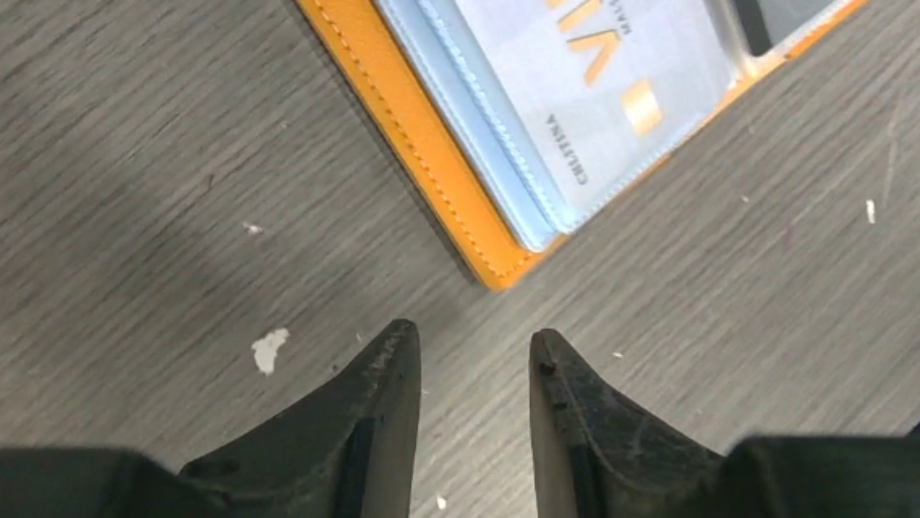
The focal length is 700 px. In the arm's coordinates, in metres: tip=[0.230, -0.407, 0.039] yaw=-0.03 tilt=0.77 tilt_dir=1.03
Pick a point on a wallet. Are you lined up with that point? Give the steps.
Wallet: pixel (551, 2)
Where the gripper would land if lowered vertically: (439, 314)
Gap right in the picture ≈ 0.022 m
Gap up in the picture ≈ 0.070 m
Picture right, in the arm's axes = (cos(yaw), sin(yaw)) = (cos(-0.03), sin(-0.03)) = (1.000, -0.030)
Picture up, in the arm's axes = (-sin(yaw), cos(yaw)) = (0.030, 1.000)
Move = gap right × picture right + gap up × picture up = 0.022 × (1.000, -0.030) + 0.070 × (0.030, 1.000) = (0.024, 0.069) m
Target = tip + move = (0.230, -0.407) + (0.024, 0.069) = (0.254, -0.338) m
Length of the move = √(0.024² + 0.069²) = 0.073 m
Lined up (within 0.02 m)? 0.073 ≥ 0.02, so no
